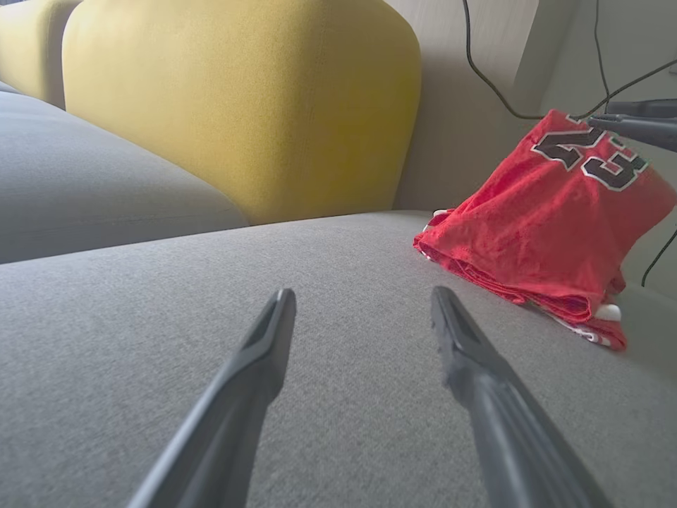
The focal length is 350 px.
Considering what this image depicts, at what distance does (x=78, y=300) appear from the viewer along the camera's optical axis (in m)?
0.18

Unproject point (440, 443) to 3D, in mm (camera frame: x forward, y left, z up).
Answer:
(135, -40, -75)

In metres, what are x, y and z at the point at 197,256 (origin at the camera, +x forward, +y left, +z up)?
(0.250, 0.100, -0.001)

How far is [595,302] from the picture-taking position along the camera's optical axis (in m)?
0.23

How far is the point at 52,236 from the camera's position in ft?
1.15

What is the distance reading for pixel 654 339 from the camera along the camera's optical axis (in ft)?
0.88

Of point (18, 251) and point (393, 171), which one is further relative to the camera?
point (393, 171)

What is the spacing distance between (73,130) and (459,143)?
0.70 m

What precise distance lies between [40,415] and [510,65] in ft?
2.28

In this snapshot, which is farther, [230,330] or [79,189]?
[79,189]

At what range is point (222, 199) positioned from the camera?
0.52 m

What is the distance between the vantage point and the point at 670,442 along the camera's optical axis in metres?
0.16

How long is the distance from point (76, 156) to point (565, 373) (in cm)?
59.6

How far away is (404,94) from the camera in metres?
0.59

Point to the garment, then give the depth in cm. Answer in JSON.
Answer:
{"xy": [544, 226], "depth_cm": 25.8}

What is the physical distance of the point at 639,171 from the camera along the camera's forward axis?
246 millimetres

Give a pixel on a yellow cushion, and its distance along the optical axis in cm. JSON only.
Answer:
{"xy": [240, 106], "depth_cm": 53.0}

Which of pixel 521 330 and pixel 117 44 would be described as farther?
pixel 117 44

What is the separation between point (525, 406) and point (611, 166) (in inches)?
10.88
